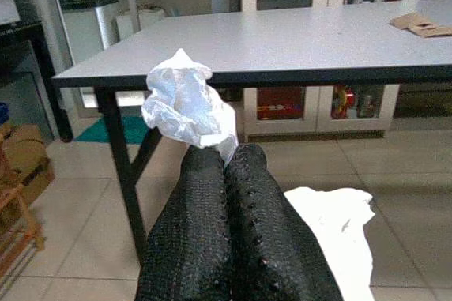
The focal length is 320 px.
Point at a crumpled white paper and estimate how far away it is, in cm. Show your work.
Location: (184, 104)
Edge pixels: (146, 78), (235, 127)
Apparent size = sqrt((235 - 146)^2 + (127 - 78)^2) = 102 px
Real size: about 3.2 cm
Distance from the camera = focal length * real size / apparent size = 320 * 3.2 / 102 = 10.0 cm
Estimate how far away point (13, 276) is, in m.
1.014
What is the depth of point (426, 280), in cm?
88.2
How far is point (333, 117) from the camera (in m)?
1.529
